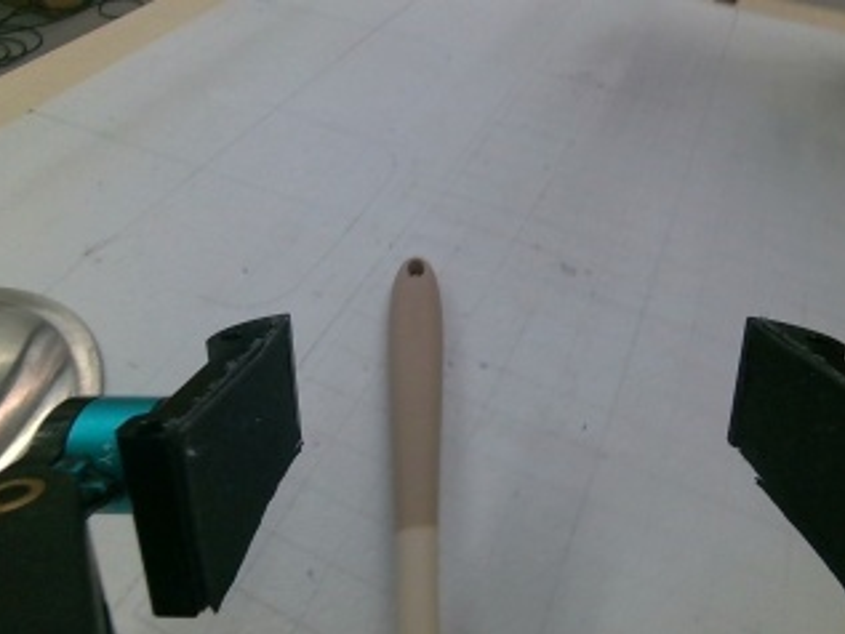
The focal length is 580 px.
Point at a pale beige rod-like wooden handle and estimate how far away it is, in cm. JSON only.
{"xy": [417, 310], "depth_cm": 25.8}
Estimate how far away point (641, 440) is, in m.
0.230
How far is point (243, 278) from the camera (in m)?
0.274
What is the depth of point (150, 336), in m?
0.250
